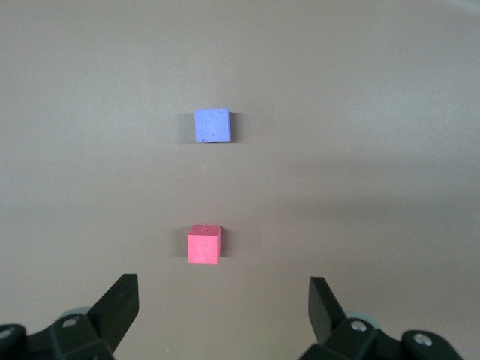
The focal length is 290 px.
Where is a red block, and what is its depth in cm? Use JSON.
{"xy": [204, 245], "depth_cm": 56.5}
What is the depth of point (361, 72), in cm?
56.3
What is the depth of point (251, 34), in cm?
55.6
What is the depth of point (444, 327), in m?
0.64
